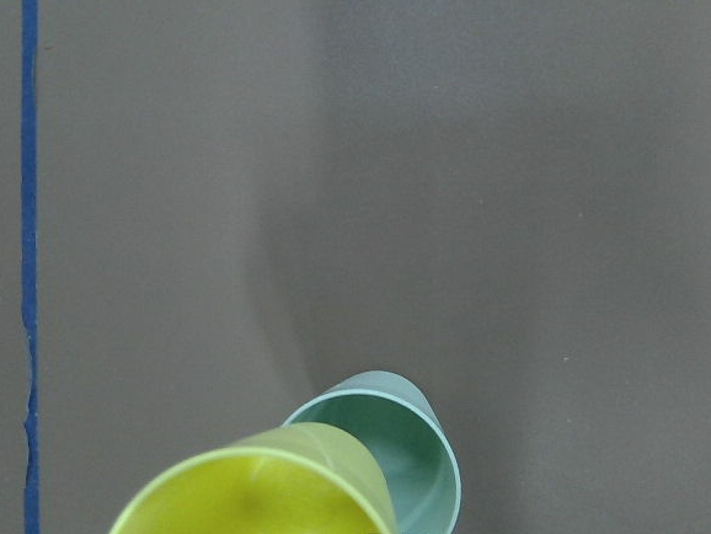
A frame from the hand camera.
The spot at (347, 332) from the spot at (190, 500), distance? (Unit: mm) I'd say 147 mm.
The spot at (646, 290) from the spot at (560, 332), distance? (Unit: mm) I'd say 47 mm.
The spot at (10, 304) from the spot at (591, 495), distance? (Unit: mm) I'd say 343 mm.
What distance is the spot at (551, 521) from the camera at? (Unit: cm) That's 30 cm.
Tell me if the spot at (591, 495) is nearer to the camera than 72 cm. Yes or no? Yes
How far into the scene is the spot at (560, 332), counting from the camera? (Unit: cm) 30 cm.
